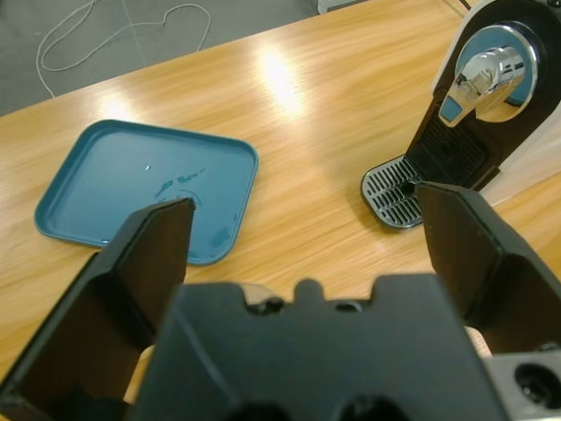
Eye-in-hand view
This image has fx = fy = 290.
Q1. How far into the scene is the spot at pixel [180, 5], counting from the camera (centimetres)? A rough figure will do.
A1. 179 cm.

Q2. Is the distance from the camera to the spot at pixel [194, 37] smaller than the distance from the camera to the spot at pixel [2, 406]? Return a boolean.
A2. False

Q3. Is the spot at pixel [57, 114] nearer the camera than the spot at pixel [493, 282] is? Return a boolean.
A3. False

